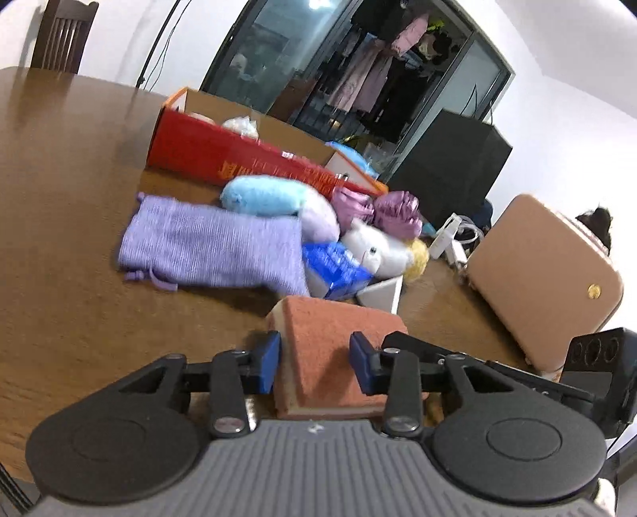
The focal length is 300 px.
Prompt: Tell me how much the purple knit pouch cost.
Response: Can't tell from the photo.

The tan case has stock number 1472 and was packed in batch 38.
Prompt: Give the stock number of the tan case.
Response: 1472

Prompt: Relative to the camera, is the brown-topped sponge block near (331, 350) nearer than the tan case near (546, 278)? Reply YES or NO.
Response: YES

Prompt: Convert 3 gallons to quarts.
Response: 12 quarts

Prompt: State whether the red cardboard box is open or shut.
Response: The red cardboard box is open.

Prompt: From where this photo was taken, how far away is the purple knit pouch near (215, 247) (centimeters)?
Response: It's roughly 19.1 cm from the lens.

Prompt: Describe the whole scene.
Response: A gripper with black and blue parts reaches toward a brown-orange block on a wooden table. Behind the block are a purple knitted pouch, soft toys, small packets, a red box and a tan case. Clothes hang in a wardrobe in the background.

